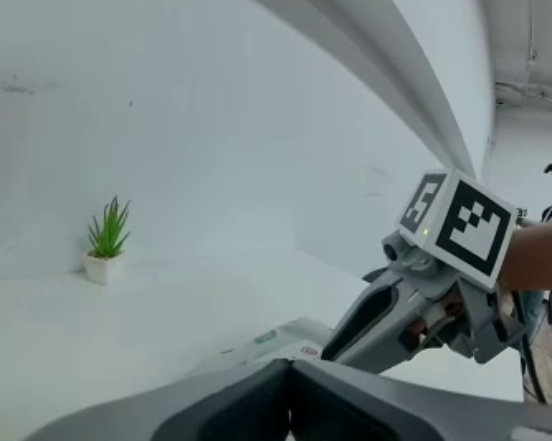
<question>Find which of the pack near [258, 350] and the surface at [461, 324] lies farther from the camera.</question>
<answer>the pack near [258, 350]</answer>
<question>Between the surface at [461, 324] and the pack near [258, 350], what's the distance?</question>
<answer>around 19 cm</answer>
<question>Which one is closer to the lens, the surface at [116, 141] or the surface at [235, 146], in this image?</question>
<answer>the surface at [116, 141]</answer>
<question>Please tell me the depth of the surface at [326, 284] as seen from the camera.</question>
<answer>around 52 cm</answer>
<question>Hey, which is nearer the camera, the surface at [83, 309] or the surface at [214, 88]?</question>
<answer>the surface at [83, 309]</answer>
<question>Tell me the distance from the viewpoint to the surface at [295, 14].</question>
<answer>around 53 cm</answer>
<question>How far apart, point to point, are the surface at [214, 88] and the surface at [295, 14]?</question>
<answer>around 31 cm</answer>
